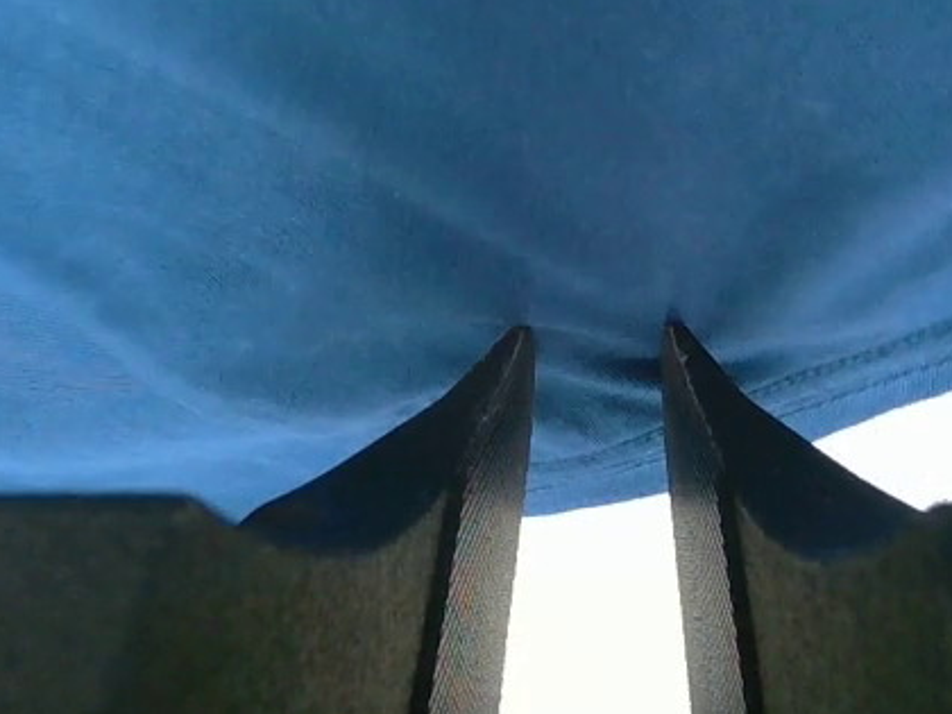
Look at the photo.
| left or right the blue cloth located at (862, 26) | right |
